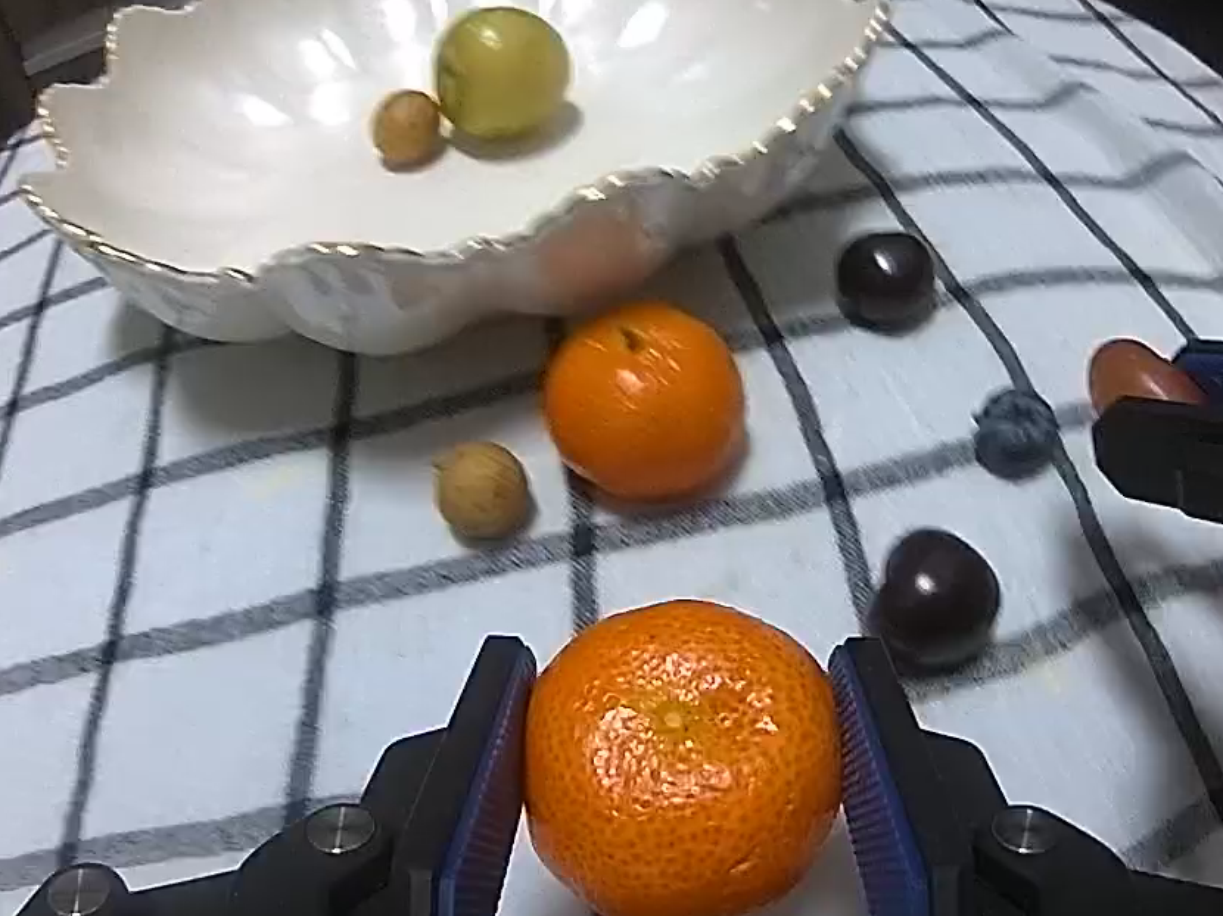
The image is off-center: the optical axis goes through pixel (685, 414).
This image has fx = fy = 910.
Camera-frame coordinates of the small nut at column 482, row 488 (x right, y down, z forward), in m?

(-0.044, 0.012, 0.198)

